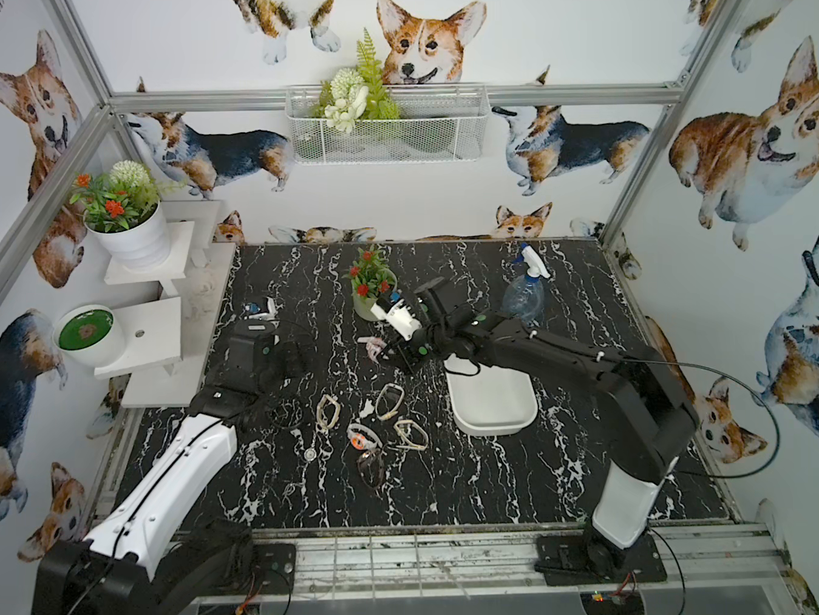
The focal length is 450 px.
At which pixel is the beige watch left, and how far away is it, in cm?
(320, 419), 91.6 cm
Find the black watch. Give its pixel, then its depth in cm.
(371, 463), 86.7 cm
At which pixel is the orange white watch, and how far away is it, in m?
(361, 438), 0.868 m
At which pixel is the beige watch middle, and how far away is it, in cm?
(388, 400), 94.8 cm
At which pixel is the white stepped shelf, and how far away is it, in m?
(153, 341), 0.860 m
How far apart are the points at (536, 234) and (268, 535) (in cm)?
99.6
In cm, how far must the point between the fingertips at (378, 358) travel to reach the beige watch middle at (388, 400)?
12.2
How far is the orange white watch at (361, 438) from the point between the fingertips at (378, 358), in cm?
15.4
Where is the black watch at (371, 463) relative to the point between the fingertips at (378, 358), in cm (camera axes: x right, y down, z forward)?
-1.3, 19.9, -1.3
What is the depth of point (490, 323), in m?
0.688
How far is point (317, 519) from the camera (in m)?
0.805
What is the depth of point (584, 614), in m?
0.713
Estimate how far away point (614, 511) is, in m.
0.614
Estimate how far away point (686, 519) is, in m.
0.803
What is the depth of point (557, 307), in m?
1.110
